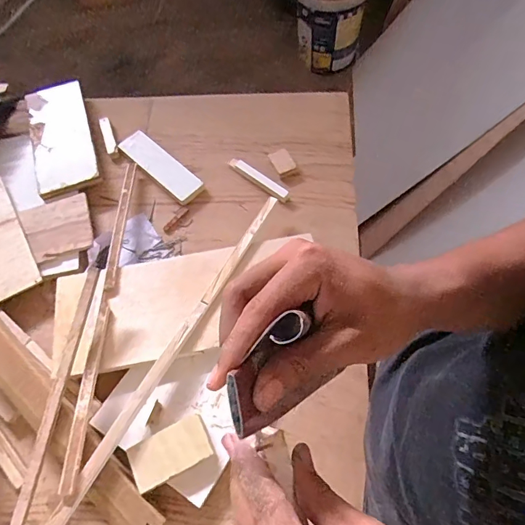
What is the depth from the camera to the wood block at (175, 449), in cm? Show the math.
Opposite edges: (132, 473), (206, 432)
Real size across the view: about 11.7 cm
Size in pixels = sqrt((206 - 132)^2 + (473 - 432)^2) = 85 px
Focal length: about 430 px
Depth = focal length * real size / size in pixels = 430 * 11.7 / 85 = 59.2 cm
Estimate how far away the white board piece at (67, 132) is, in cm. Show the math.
Opposite edges: (48, 87), (71, 189)
Real size across the view: about 21.0 cm
Size in pixels = sqrt((71 - 48)^2 + (189 - 87)^2) = 105 px
Depth = focal length * real size / size in pixels = 430 * 21.0 / 105 = 86.0 cm
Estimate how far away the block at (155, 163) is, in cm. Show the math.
Opposite edges: (128, 137), (196, 196)
Real size across the view: about 17.4 cm
Size in pixels = sqrt((196 - 128)^2 + (196 - 137)^2) = 90 px
Depth = focal length * real size / size in pixels = 430 * 17.4 / 90 = 83.1 cm
